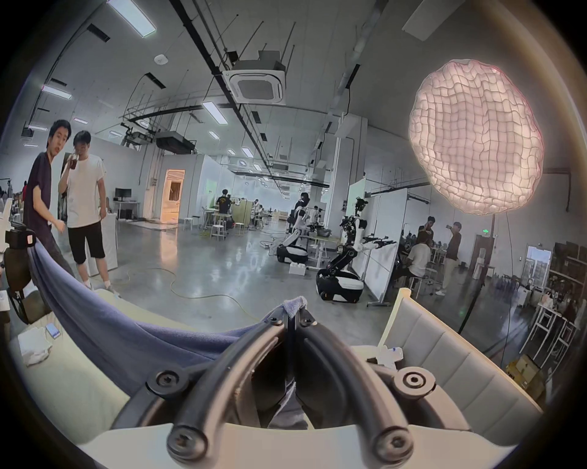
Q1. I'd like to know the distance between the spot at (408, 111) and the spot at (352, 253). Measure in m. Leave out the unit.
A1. 4.48

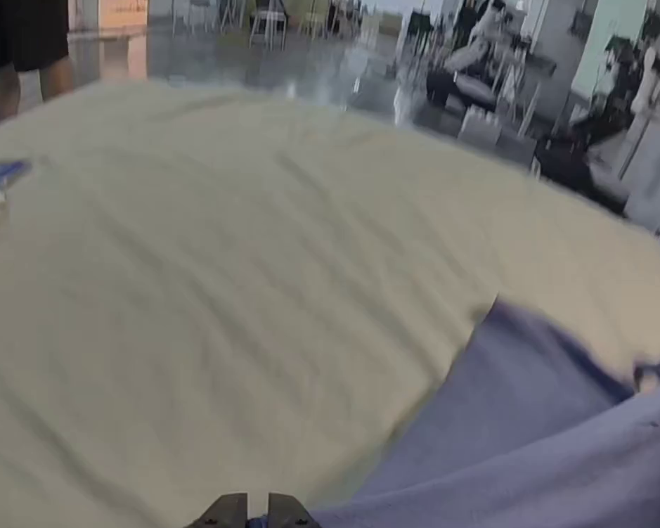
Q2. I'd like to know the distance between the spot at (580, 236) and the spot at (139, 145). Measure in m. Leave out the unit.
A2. 0.78

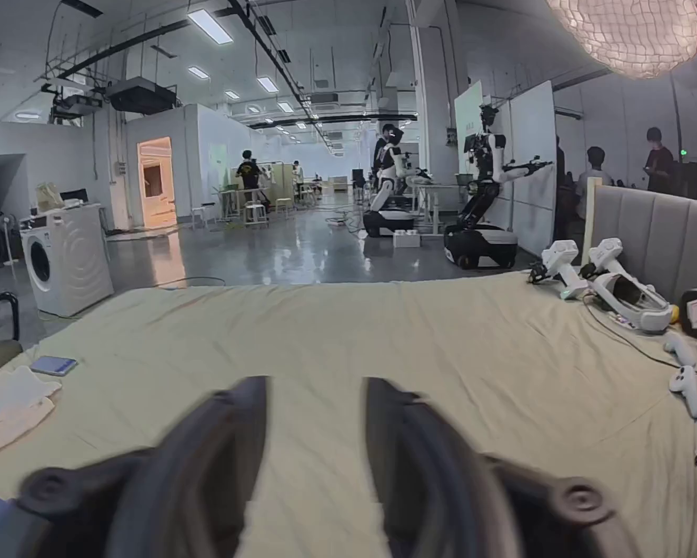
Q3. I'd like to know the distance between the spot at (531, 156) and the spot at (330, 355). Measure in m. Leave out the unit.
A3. 3.04

